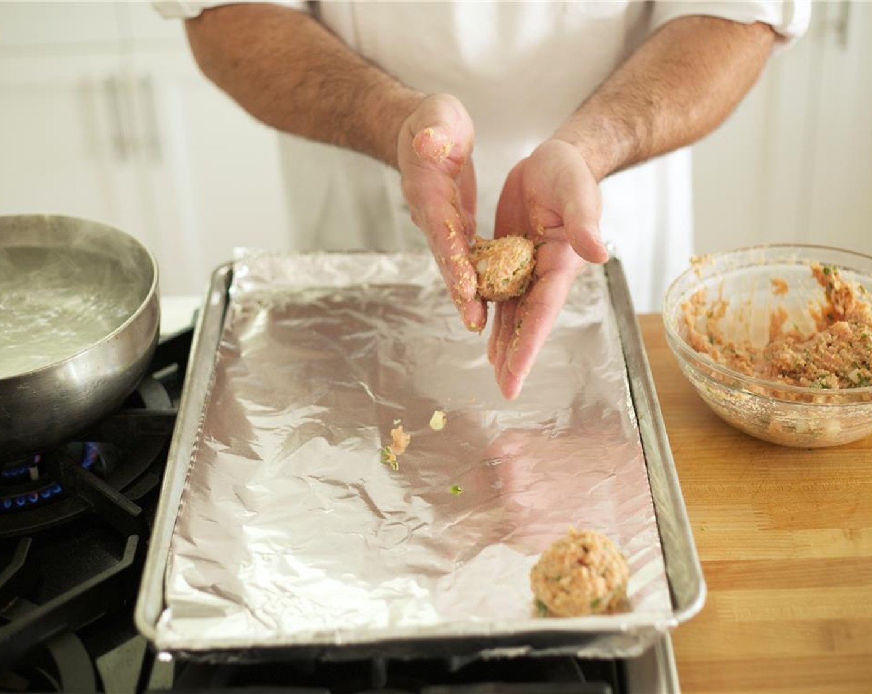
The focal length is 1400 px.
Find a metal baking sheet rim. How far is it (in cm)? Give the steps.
Position in the image: (474, 639)
Edges: (160, 508), (696, 552)
Size in pixels = sqrt((696 - 160)**2 + (552 - 508)**2) = 538 px
True size ~ 33.0 cm
Distance from the camera = focal length * true size / size in pixels = 1400 * 33.0 / 538 = 85.9 cm
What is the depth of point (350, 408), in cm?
102.4
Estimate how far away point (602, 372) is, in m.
1.045
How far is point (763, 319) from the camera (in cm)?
109.4
